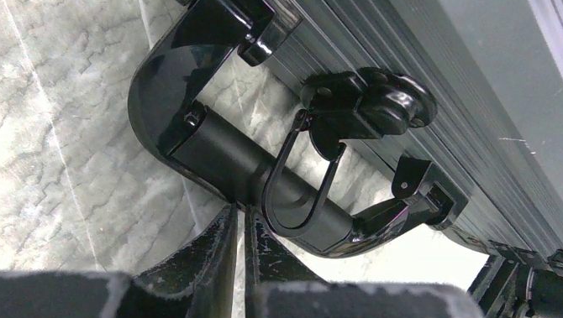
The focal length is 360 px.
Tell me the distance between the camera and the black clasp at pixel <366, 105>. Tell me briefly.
It's about 124 mm away.
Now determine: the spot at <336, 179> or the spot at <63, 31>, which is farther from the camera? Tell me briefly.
The spot at <336, 179> is farther.
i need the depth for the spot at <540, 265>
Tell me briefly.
Its depth is about 204 mm.
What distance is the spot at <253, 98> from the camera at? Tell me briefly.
Approximately 162 mm.
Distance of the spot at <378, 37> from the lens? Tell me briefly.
105 mm from the camera.
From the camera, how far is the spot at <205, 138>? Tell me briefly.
Estimated at 125 mm.
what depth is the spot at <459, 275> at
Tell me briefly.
It's about 276 mm away.
